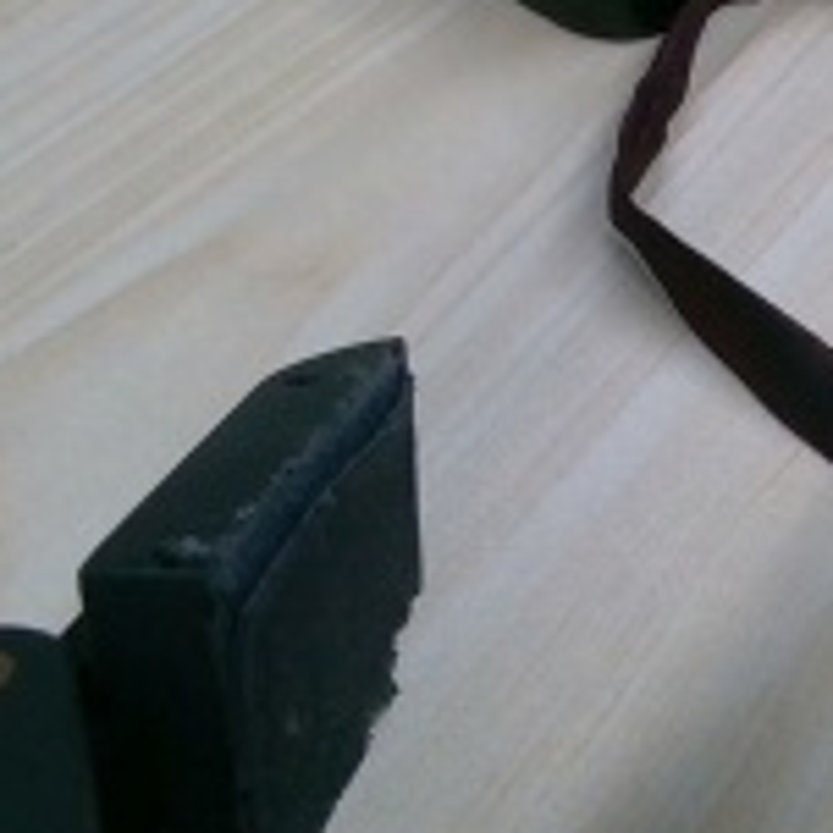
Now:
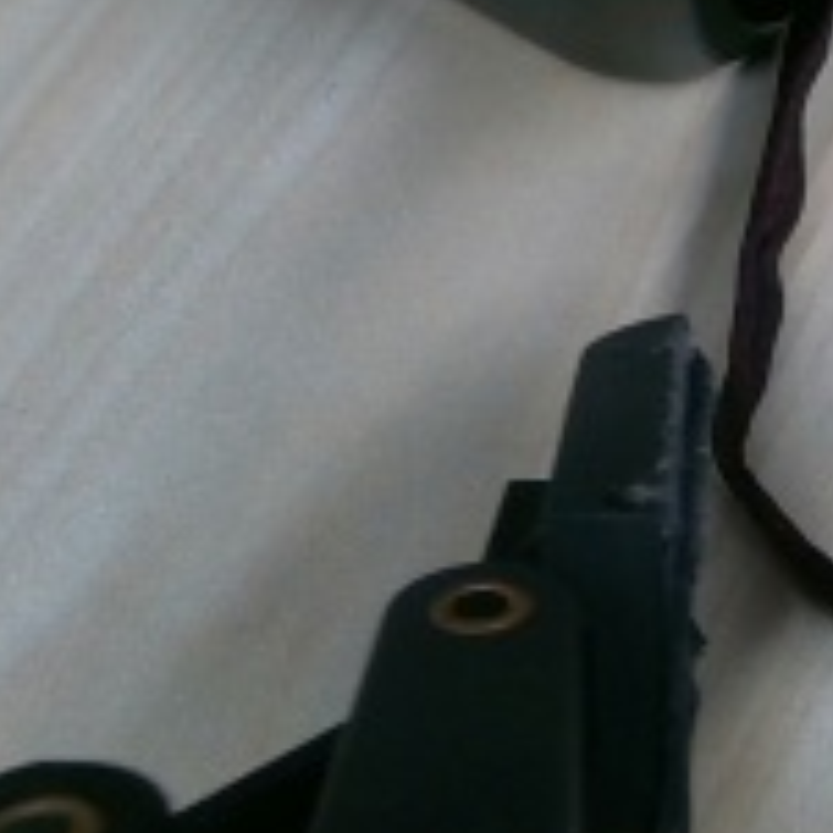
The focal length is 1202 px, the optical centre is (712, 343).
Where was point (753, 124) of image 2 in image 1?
[663, 66]
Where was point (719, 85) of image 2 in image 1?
[646, 46]
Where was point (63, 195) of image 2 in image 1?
[247, 56]
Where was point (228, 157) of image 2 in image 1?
[346, 48]
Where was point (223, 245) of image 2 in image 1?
[332, 88]
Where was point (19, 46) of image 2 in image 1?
out of view
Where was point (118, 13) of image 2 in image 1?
out of view
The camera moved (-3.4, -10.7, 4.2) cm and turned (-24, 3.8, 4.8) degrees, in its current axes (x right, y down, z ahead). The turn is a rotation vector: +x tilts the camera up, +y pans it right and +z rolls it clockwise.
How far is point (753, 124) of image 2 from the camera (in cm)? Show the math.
Same point in image 1: (663, 66)
Lens distortion: small
Corrected for the turn = (663, 66) rotated by (24, -3.8, -4.8) degrees = (509, -555)
Shift in y = -555 - 124 = -679 px
Pixels from centre = -555 - 343 = -898 px
Depth = (focal length * move down - pixels from centre * move ahead) / shift = (1202 * (-10.7) - (-898) * 4.2) / (-679) = (-12861.4 - (-3771.6)) / (-679) = -9089.8 / (-679) = 13.4 cm
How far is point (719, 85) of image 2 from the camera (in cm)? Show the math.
Same point in image 1: (646, 46)
Lens distortion: small
Corrected for the turn = (646, 46) rotated by (24, -3.8, -4.8) degrees = (485, -584)
Shift in y = -584 - 85 = -669 px
Pixels from centre = -584 - 343 = -927 px
Depth = (focal length * move down - pixels from centre * move ahead) / shift = (1202 * (-10.7) - (-927) * 4.2) / (-669) = (-12861.4 - (-3893.4)) / (-669) = -8968 / (-669) = 13.4 cm
